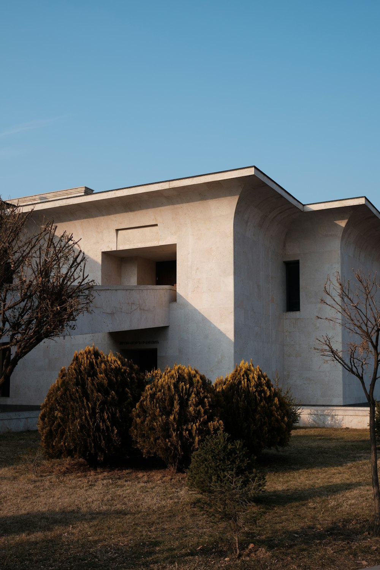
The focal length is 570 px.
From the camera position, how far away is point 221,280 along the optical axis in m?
23.2

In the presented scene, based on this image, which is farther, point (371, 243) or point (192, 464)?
point (371, 243)

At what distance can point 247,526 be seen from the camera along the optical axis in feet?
26.5

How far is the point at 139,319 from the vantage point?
22.8m

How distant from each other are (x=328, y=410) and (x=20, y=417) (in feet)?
36.8

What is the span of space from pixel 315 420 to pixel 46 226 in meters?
12.9

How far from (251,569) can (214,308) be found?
17017 millimetres

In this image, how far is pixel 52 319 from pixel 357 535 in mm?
8305

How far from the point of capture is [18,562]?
21.8 feet

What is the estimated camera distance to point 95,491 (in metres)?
10.6

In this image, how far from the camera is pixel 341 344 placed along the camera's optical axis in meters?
25.7

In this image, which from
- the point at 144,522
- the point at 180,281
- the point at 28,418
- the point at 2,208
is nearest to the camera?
the point at 144,522

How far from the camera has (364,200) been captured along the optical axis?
25.0 meters

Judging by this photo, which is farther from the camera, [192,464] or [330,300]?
[330,300]

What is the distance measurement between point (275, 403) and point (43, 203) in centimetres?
1666

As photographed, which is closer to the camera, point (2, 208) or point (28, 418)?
point (2, 208)

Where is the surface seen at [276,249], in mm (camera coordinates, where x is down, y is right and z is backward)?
(-1710, 4134, -27281)

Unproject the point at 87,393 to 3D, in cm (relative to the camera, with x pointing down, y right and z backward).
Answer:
(240, -226, -1266)

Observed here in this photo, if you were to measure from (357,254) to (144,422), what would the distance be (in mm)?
20077

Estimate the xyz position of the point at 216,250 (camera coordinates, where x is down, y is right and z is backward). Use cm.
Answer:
(-143, 108, -2352)

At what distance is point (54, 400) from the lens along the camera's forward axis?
1284 cm

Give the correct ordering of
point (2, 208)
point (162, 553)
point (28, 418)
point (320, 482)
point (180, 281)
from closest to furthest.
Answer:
1. point (162, 553)
2. point (320, 482)
3. point (2, 208)
4. point (28, 418)
5. point (180, 281)

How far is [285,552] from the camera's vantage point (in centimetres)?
693
